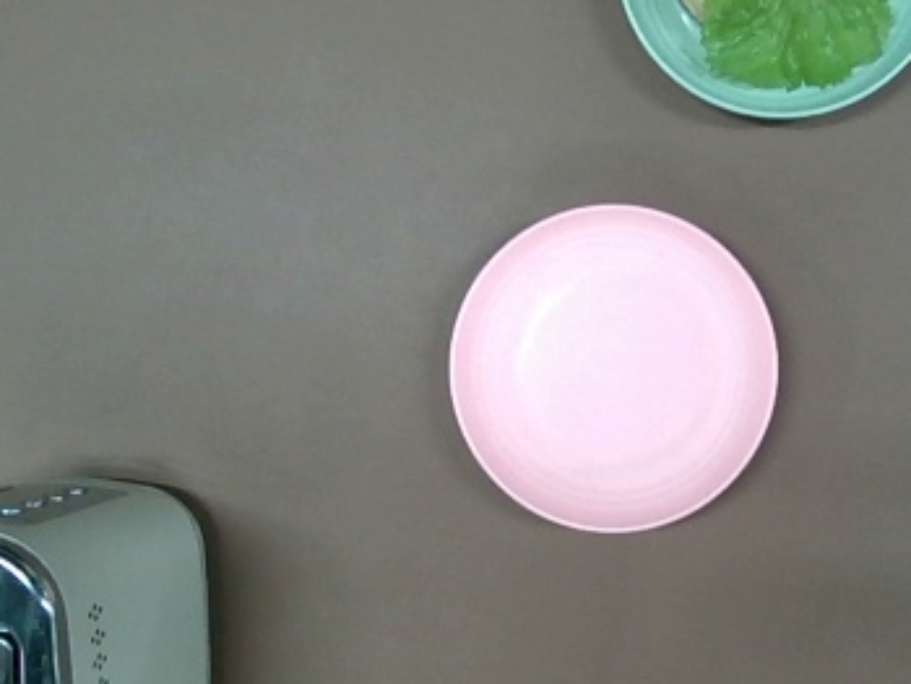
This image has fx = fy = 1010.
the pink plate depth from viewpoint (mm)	632
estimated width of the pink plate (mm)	200
